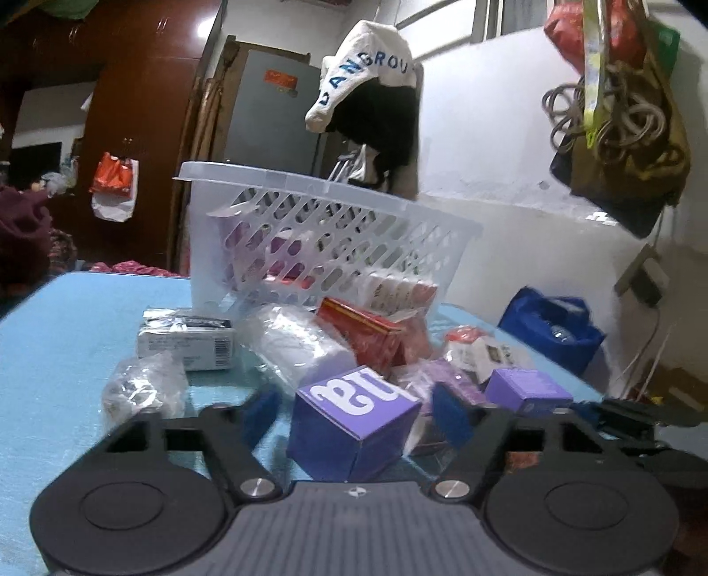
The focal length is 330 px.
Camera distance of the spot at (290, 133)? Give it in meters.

about 2.352 meters

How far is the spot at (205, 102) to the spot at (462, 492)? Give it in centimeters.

about 286.1 centimeters

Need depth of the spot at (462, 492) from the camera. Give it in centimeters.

about 5.9 centimeters

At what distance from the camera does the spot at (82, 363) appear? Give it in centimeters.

about 15.8 centimeters

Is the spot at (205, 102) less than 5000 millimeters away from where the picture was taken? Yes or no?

yes

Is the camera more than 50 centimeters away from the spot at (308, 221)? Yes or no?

no

